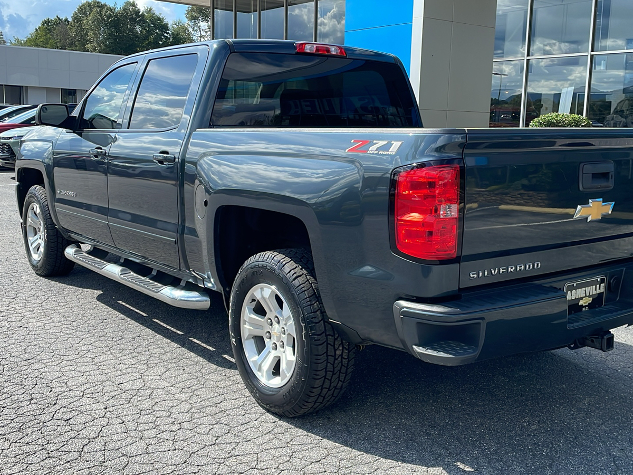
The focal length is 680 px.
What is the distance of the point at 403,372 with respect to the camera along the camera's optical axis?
428 cm

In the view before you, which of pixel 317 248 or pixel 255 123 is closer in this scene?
pixel 317 248

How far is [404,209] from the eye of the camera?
2935mm

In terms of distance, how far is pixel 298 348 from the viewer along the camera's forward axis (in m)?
3.45

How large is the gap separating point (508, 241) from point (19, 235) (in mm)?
7500

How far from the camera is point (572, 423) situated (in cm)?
359

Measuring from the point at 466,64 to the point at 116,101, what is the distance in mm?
8821

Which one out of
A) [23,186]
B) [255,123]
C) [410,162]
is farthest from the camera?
[23,186]

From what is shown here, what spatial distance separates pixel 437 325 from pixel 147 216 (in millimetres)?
2492

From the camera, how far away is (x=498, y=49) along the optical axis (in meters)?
17.8

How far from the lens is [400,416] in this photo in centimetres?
367

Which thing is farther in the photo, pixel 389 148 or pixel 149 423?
pixel 149 423

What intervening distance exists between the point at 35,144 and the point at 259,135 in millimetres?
3539

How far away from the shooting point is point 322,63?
15.7 ft

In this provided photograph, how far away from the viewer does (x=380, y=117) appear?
5029mm

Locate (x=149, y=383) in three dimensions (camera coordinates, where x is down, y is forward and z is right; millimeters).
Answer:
(868, 4109, -995)

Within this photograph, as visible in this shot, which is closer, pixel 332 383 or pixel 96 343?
pixel 332 383

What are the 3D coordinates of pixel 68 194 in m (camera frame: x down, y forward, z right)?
(-0.36, 5.82, -2.08)

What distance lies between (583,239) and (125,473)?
2441mm

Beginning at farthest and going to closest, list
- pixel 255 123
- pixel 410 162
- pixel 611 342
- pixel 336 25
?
pixel 336 25
pixel 255 123
pixel 611 342
pixel 410 162

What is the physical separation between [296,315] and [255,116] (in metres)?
1.64

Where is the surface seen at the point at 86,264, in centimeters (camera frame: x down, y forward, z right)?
(21, 543, -180)

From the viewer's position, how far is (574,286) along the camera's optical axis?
338 centimetres
